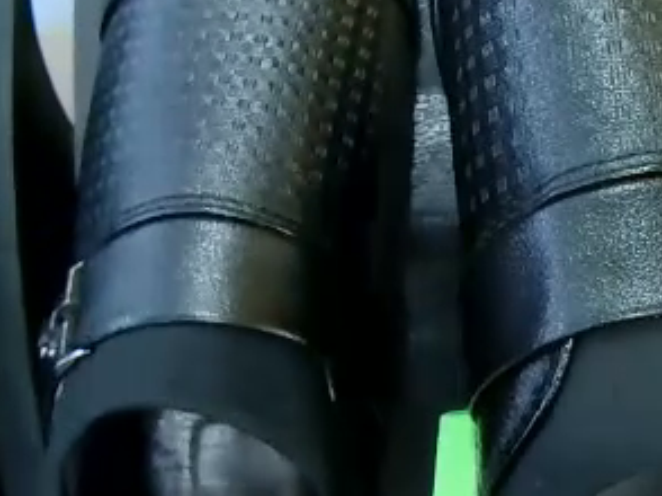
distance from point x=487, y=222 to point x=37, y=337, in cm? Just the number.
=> 17.4
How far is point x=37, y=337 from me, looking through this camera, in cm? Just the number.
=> 24.8
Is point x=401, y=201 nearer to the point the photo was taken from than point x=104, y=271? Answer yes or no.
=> no
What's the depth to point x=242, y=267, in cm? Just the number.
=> 15.3
